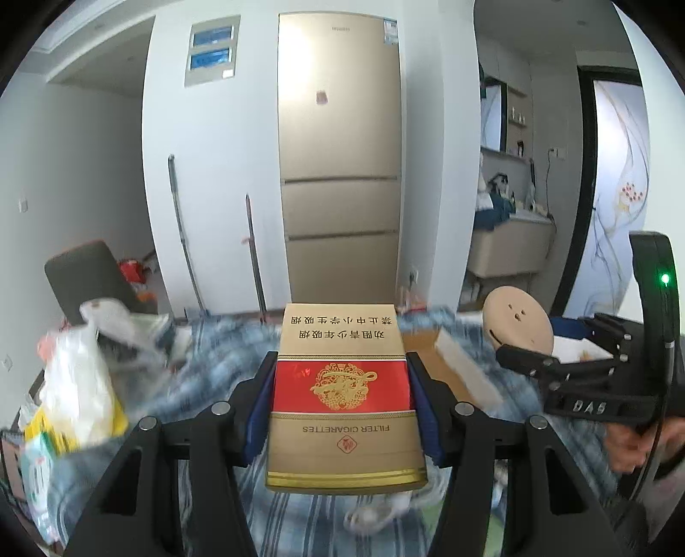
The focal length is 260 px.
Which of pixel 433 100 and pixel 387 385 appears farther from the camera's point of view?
pixel 433 100

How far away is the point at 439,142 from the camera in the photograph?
1.12 metres

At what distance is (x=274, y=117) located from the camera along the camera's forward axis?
4.088ft

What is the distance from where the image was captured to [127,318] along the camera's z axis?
1.127ft

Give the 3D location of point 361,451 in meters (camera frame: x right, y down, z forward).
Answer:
(0.007, 0.057, 0.080)

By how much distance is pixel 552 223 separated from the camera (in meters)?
1.38

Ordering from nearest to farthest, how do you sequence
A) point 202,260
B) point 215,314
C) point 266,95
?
point 266,95 < point 202,260 < point 215,314

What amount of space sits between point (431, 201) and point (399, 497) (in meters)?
1.39

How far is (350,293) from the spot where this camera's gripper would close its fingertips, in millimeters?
1153

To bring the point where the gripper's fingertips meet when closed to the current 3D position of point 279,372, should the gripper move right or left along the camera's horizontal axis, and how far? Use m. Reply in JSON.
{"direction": "left", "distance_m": 0.025}

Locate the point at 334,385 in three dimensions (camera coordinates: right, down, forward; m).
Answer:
(-0.003, 0.037, 0.097)

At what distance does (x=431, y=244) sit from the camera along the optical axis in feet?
4.57

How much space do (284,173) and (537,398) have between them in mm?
1077

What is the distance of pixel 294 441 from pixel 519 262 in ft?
6.18

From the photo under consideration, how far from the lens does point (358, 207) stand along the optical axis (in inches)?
43.28

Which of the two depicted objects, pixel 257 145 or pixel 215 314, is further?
pixel 215 314

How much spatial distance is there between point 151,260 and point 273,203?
101.52 inches

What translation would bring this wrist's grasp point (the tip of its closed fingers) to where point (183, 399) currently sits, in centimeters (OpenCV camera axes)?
(-21.2, 11.2, 15.3)

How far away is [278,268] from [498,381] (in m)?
1.52

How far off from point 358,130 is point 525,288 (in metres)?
2.01

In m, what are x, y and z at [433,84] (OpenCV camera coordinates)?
(0.483, -1.085, 1.024)

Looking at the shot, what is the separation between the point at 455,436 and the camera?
0.217 ft

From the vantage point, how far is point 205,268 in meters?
1.58

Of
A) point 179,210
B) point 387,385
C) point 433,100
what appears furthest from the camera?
point 179,210

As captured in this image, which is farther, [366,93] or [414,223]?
[414,223]

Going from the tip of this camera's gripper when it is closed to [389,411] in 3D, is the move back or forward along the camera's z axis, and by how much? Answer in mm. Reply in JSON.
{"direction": "back", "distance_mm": 40}

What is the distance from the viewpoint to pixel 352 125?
36.51 inches
